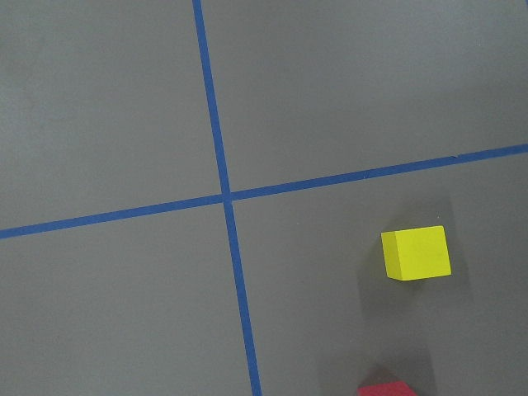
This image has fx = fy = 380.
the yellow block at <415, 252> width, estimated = 2.5 in
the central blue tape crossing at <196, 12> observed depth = 18.1 in
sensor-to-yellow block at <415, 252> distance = 14.9 in
